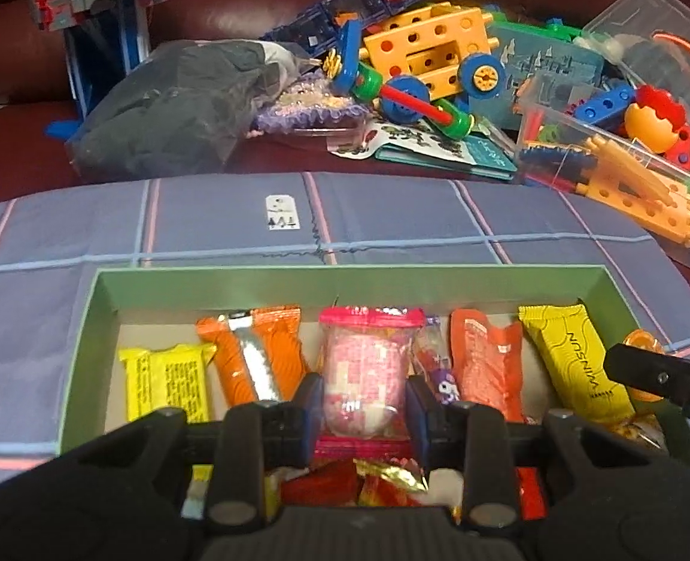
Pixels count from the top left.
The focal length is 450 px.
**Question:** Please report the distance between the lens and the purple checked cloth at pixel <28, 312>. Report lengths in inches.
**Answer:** 10.9 inches.

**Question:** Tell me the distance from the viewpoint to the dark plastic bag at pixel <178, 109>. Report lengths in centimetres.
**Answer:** 39.4 centimetres.

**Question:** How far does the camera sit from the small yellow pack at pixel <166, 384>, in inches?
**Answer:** 9.5 inches.

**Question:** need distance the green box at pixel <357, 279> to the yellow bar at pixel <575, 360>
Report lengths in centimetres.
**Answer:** 17.2 centimetres.

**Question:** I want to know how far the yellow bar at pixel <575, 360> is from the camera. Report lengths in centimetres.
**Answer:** 29.2 centimetres.

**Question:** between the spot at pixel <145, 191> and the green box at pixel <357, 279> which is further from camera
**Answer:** The spot at pixel <145, 191>.

